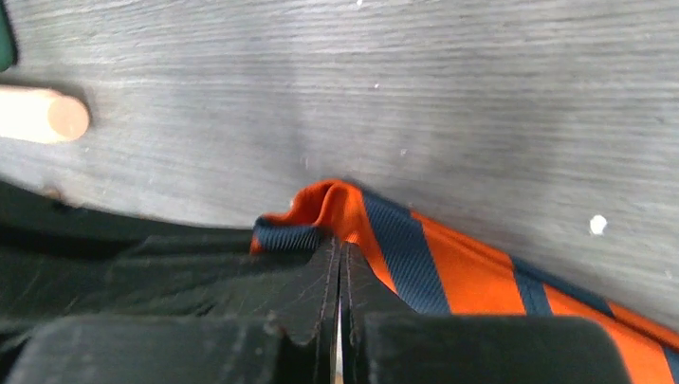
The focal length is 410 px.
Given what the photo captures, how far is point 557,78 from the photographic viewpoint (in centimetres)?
10.6

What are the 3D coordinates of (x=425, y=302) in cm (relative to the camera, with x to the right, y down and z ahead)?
(2.8, 3.7, 13.4)

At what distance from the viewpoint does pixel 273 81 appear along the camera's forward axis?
0.525 ft

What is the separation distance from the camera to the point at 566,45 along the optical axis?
102mm

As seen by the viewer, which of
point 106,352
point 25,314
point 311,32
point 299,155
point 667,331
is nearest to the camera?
point 106,352

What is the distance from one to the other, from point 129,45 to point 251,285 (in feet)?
0.482

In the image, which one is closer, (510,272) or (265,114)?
(510,272)

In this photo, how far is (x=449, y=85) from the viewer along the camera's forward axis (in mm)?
122

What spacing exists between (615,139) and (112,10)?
21.9 cm

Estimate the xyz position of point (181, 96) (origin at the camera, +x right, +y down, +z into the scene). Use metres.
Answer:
(-0.074, -0.045, 0.195)

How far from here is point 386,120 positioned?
139 millimetres

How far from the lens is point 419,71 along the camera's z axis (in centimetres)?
12.6

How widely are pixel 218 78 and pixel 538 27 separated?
0.126m

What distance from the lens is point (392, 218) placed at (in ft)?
0.473

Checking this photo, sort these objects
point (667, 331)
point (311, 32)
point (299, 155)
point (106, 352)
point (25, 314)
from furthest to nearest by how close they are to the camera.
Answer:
point (299, 155) > point (311, 32) > point (667, 331) > point (25, 314) > point (106, 352)

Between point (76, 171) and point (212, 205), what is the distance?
0.146 m

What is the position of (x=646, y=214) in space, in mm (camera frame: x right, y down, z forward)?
(80, 6, 105)

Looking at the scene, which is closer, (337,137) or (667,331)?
(667,331)

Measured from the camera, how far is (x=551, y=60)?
105mm

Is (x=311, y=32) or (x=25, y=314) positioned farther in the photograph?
(x=311, y=32)

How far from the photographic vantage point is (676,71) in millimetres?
92

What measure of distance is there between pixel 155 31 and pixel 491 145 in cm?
15.7

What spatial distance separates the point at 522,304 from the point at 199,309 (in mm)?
98
